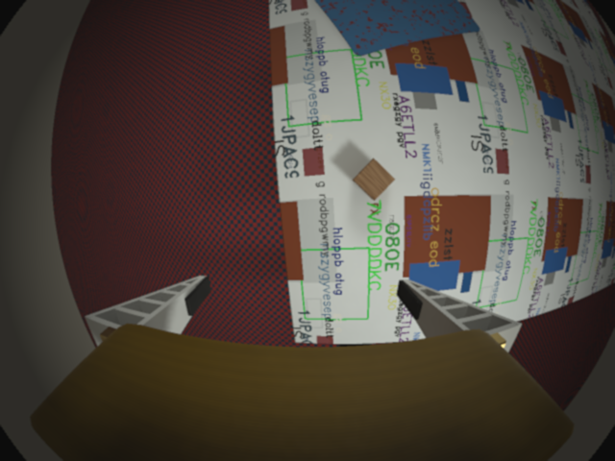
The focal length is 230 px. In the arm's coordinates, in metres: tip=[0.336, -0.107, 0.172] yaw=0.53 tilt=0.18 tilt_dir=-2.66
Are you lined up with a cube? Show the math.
Cube: pixel (373, 179)
Spot straight below the gripper: (332, 220)
Error right in the image ≈ 0.050 m
Error up in the image ≈ 0.060 m
Image right, in the arm's axes = (cos(yaw), sin(yaw)) = (cos(0.53), sin(0.53)) = (0.863, 0.506)
Image up, in the arm's axes = (-sin(yaw), cos(yaw)) = (-0.506, 0.863)
Move = error right × image right + error up × image up = 0.050 × (0.863, 0.506) + 0.060 × (-0.506, 0.863) = (0.013, 0.077) m
Goal = tip + move = (0.336, -0.107) + (0.013, 0.077) = (0.349, -0.030) m
Length of the move = √(0.013² + 0.077²) = 0.078 m
Lined up (within 0.02 m)? 0.078 ≥ 0.02, so no
